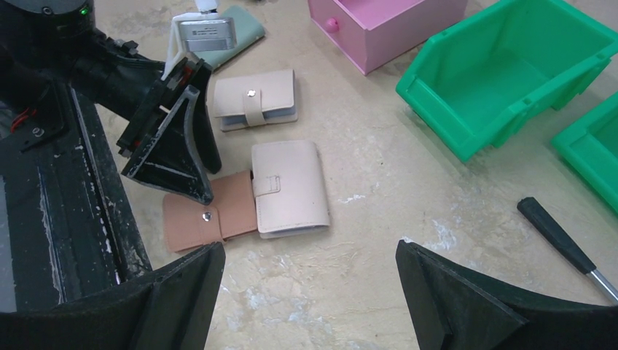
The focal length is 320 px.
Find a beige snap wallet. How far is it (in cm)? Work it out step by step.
Location: (253, 102)
Edge pixels: (213, 106), (294, 94)
Size in pixels = √((294 - 213)² + (106 - 94)²) = 82 px
Physical size ≈ 10.5 cm
Distance from the camera = focal length × physical size / size in pixels = 320 × 10.5 / 82 = 41.0 cm
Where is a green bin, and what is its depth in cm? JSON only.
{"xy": [501, 68], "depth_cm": 39.9}
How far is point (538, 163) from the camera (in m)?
0.34
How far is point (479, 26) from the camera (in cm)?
34.7
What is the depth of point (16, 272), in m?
0.37
